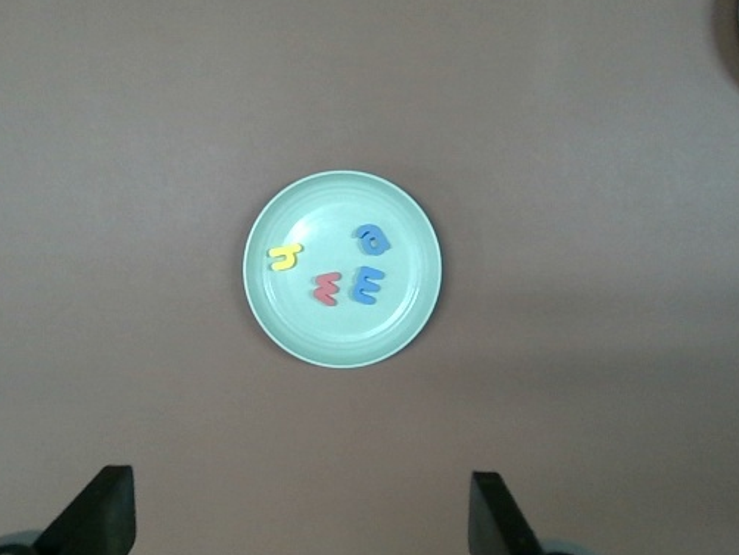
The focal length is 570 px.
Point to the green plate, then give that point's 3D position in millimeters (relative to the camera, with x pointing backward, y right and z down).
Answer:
[345,268], at (-599, -26, -9)

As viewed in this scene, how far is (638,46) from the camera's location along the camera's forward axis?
1.960ft

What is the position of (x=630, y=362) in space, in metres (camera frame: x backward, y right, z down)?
(-0.622, 0.279, 0.092)

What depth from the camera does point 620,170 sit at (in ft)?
1.988

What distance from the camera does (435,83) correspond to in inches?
23.30

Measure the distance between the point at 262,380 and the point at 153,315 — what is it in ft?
0.447

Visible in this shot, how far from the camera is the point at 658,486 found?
0.633 metres

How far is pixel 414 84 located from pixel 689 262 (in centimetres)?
34.5

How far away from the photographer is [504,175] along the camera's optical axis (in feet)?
1.974

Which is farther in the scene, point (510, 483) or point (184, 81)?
point (510, 483)

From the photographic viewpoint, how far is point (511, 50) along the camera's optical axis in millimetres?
592

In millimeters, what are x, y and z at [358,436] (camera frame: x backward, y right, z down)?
(-618, -13, 173)

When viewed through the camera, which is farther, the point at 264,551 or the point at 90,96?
the point at 264,551

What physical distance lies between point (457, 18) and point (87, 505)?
22.93 inches

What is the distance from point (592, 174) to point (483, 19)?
0.194m

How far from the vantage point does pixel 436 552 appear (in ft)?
2.067

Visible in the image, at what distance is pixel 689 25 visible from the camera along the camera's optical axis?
0.598 meters
